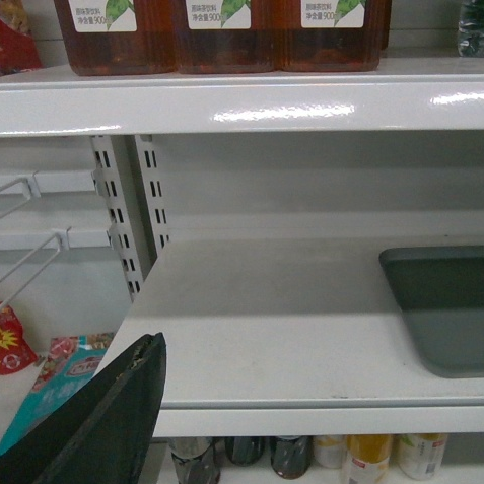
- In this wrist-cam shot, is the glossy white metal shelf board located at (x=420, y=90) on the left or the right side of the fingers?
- Right.
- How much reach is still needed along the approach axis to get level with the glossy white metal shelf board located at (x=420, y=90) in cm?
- 16.6 cm.
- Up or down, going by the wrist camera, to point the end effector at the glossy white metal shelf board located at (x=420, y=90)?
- Up.
